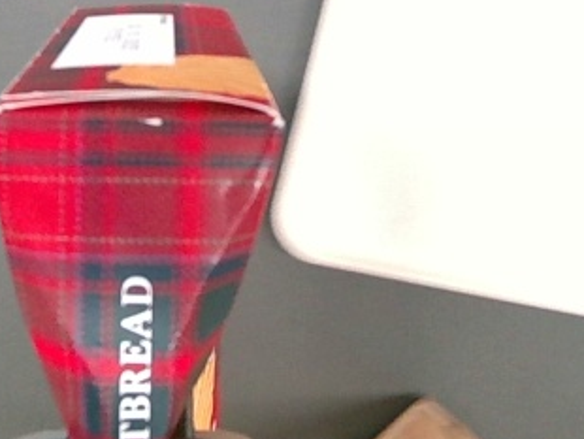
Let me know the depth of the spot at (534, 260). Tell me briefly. Somewhere near 0.500 m.
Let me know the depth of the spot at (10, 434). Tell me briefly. Somewhere near 0.509 m.
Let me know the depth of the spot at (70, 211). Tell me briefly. Somewhere near 0.090 m.
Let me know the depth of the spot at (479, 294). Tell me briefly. Somewhere near 0.506 m.
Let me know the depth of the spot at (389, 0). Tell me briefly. Somewhere near 0.426 m.
